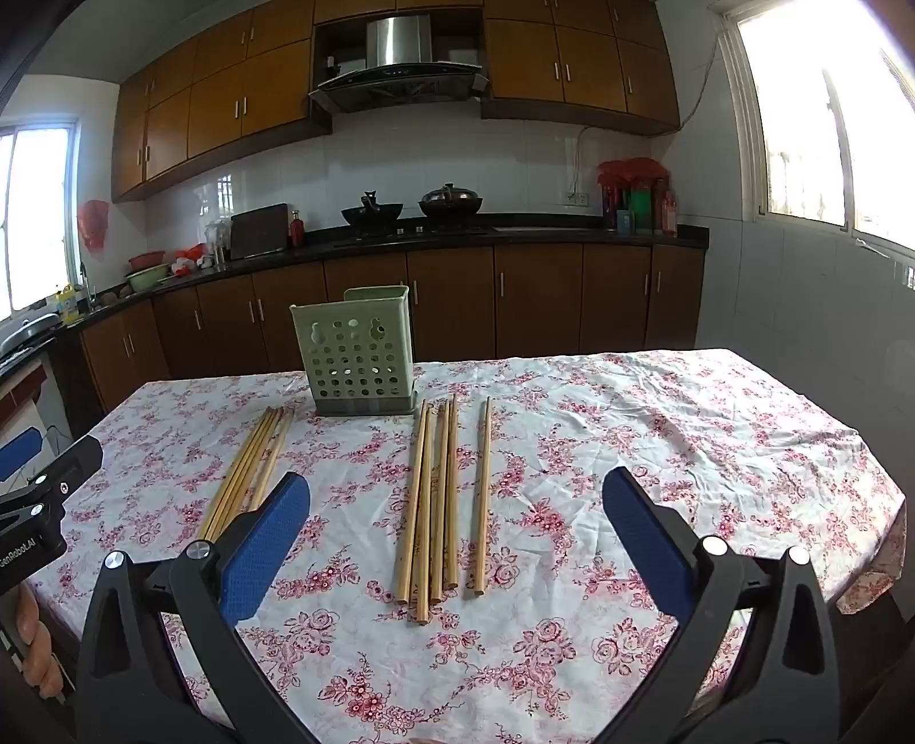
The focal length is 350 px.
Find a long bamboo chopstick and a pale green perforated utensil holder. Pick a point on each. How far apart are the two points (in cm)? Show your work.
Long bamboo chopstick: pixel (436, 595), depth ~ 19.5 cm
Pale green perforated utensil holder: pixel (354, 344), depth ~ 38.2 cm
Difference in the image plane ~ 20.2 cm
Depth difference = 38.2 - 19.5 = 18.7 cm
Distance = sqrt(difference in the image plane**2 + depth difference**2) = sqrt(20.2**2 + 18.7**2) = 27.5 cm
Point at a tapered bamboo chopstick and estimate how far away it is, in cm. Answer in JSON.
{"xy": [405, 569], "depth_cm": 21.8}
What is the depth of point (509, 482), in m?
0.303
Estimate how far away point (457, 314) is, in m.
1.573
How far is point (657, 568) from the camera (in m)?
0.068
